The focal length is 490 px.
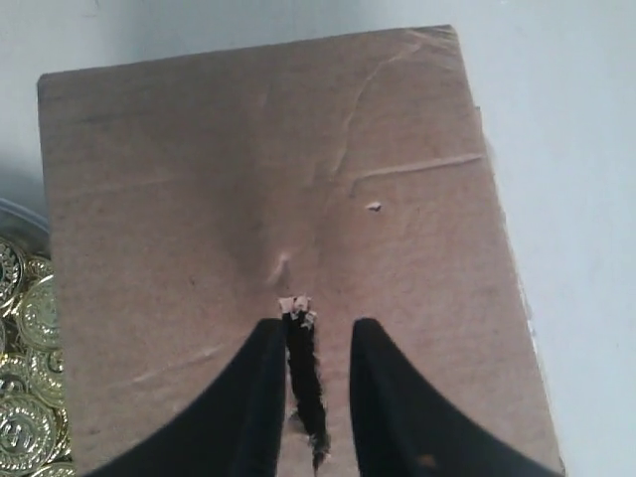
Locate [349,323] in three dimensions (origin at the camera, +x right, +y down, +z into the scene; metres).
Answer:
(0.010, 0.032, 0.153)

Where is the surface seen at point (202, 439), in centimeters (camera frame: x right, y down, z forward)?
(-1.6, 3.0, 6.8)

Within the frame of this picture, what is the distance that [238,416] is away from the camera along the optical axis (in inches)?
2.94

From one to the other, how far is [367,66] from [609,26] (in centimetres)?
22.6

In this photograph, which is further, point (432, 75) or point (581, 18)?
point (581, 18)

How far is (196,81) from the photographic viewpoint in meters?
0.160

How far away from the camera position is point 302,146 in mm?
160

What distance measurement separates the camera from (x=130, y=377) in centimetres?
14.5

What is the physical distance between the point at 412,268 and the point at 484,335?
0.101 feet

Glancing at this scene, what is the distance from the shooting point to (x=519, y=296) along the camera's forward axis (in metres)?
0.161

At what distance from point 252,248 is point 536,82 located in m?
0.226

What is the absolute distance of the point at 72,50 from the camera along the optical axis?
0.274m

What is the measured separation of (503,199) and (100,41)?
244mm

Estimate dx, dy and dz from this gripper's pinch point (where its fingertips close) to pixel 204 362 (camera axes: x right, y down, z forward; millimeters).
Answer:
(-33, 11, 27)

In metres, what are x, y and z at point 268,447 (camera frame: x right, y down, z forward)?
(-0.009, 0.041, 0.089)

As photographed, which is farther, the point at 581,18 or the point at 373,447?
the point at 581,18

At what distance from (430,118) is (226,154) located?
0.070m

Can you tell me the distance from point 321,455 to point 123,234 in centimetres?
8.9

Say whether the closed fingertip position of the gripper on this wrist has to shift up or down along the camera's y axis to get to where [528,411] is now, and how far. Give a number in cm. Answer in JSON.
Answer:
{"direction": "down", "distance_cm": 2.8}

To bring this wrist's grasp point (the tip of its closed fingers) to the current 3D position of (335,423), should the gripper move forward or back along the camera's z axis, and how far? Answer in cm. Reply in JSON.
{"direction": "forward", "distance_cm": 2.8}

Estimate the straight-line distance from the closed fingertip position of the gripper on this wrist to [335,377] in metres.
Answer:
0.035

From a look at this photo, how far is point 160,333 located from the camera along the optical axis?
147mm

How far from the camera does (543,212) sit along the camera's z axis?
0.928ft

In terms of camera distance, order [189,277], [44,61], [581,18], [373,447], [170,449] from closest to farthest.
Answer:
[170,449]
[373,447]
[189,277]
[44,61]
[581,18]

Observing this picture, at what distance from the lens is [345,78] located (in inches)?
6.50

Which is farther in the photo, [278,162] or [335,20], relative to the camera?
[335,20]

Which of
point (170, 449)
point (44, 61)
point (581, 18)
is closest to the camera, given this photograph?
point (170, 449)
